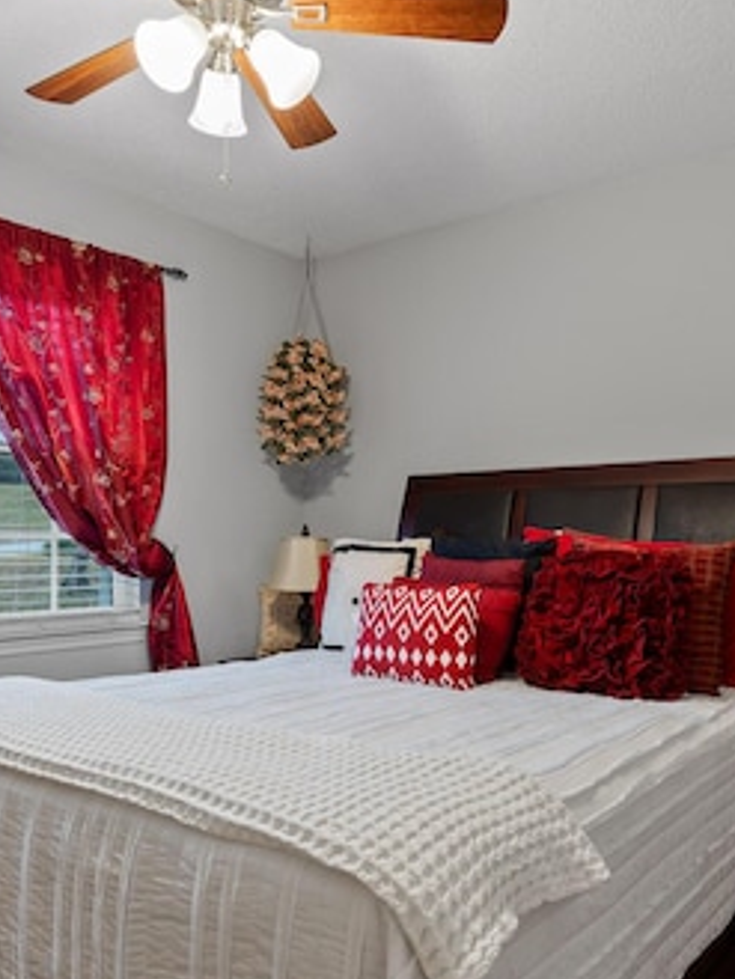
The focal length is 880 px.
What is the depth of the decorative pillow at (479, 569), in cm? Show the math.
Opposite edges: (421, 567), (525, 576)
Actual size: about 35.1 cm
Size in the image = sqrt((525 - 421)^2 + (576 - 567)^2) = 104 px
Distance from the camera = focal length * actual size / size in the image = 880 * 35.1 / 104 = 297.0 cm
